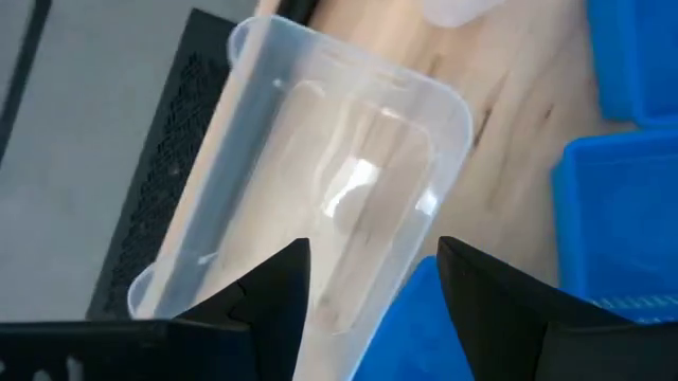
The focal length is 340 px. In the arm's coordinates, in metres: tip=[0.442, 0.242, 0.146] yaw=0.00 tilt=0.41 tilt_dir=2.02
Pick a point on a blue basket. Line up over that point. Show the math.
Blue basket: pixel (616, 174)
Going straight down, the gripper lands at: (393, 224)
Offset right in the image ≈ 0.144 m
Offset up in the image ≈ 0.035 m
Image right, in the arm's axes = (cos(yaw), sin(yaw)) = (cos(0.00), sin(0.00)) = (1.000, 0.000)
Image up, in the arm's axes = (-sin(yaw), cos(yaw)) = (0.000, 1.000)
Move = offset right × image right + offset up × image up = 0.144 × (1.000, 0.000) + 0.035 × (0.000, 1.000) = (0.144, 0.035) m
Target = tip + move = (0.442, 0.242) + (0.144, 0.035) = (0.586, 0.277) m
Length of the move = √(0.144² + 0.035²) = 0.148 m
Lined up before the move (within 0.02 m)? 0.148 ≥ 0.02, so no
